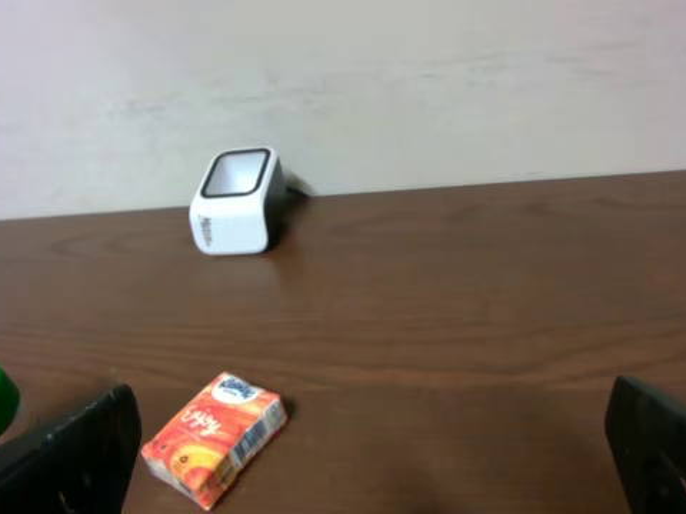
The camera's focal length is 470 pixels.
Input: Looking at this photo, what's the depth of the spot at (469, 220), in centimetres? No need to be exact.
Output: ~52 centimetres
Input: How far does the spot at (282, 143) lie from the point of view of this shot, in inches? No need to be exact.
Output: ~24 inches
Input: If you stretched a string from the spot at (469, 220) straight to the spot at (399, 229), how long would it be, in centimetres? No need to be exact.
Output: ~8 centimetres
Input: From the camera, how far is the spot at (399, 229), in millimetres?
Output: ~526 millimetres
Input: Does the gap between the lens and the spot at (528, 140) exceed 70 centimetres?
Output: no
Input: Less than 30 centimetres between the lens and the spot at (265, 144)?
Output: no
